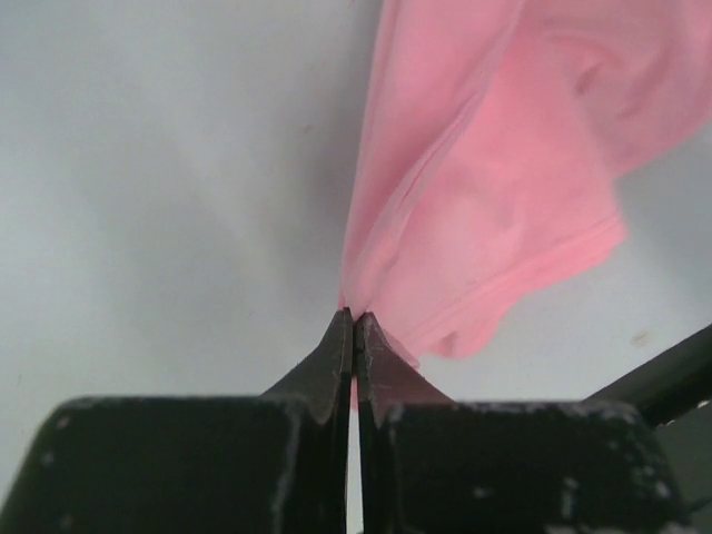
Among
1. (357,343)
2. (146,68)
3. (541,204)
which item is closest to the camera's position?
(357,343)

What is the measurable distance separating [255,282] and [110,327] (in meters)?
0.103

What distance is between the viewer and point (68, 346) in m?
0.291

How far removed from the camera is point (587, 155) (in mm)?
252

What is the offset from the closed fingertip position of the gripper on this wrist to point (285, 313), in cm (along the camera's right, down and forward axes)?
(-4.8, 1.1, 14.0)

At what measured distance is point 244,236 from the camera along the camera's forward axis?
0.936 ft

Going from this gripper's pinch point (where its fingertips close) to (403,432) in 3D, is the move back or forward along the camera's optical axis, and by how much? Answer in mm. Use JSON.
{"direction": "back", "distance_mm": 115}

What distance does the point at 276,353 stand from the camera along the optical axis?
0.291 metres

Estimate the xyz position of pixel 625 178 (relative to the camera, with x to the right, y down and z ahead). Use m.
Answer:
(0.172, -0.060, 0.279)

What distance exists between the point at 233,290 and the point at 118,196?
0.097m

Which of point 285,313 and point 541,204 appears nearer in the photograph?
point 541,204

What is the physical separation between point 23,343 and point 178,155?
0.166 meters

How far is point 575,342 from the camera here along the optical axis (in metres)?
0.290

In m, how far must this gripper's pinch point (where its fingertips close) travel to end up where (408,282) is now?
0.090

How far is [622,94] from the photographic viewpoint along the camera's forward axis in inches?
9.85

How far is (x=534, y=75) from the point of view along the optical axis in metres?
0.237

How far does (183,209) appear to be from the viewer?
0.284m

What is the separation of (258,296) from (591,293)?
0.724ft

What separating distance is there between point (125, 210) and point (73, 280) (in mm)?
59

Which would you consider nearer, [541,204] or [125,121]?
[541,204]

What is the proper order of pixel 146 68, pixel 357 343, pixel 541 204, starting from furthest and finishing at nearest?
1. pixel 146 68
2. pixel 541 204
3. pixel 357 343

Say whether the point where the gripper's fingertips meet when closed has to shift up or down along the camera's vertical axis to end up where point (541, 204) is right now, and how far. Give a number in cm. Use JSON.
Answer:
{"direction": "up", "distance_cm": 5.6}

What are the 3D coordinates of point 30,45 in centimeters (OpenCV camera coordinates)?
(-21.1, -14.5, 27.7)

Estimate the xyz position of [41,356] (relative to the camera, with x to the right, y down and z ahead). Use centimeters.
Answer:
(-21.6, 5.8, 29.2)

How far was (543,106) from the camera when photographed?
241mm

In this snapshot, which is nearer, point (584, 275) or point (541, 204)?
point (541, 204)

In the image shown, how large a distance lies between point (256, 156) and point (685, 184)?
0.919 ft
